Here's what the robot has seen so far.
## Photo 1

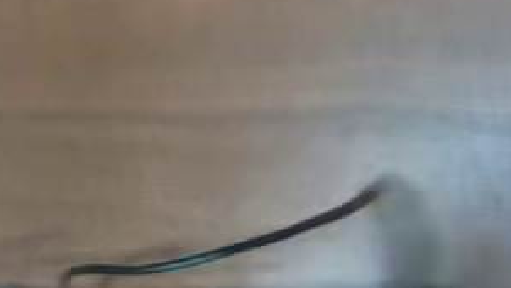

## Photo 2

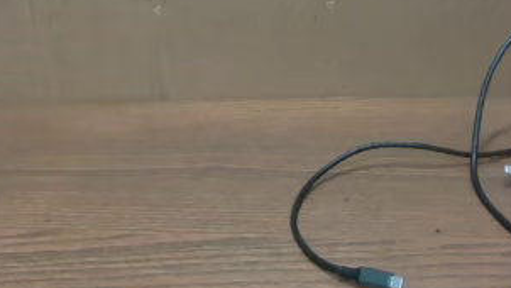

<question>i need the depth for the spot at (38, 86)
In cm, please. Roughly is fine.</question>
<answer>about 66 cm</answer>
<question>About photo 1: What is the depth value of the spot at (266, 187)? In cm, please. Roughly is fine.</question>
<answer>about 36 cm</answer>
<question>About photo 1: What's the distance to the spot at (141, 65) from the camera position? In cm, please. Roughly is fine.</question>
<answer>about 41 cm</answer>
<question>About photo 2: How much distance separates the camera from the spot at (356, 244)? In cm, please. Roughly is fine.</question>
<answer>about 40 cm</answer>
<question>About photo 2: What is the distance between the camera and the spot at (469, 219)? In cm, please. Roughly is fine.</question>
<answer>about 42 cm</answer>
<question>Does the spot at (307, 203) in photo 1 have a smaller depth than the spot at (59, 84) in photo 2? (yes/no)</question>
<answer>yes</answer>
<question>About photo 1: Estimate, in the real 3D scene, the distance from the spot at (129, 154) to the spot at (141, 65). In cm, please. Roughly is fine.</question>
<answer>about 7 cm</answer>
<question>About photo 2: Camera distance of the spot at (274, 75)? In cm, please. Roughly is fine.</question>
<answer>about 62 cm</answer>
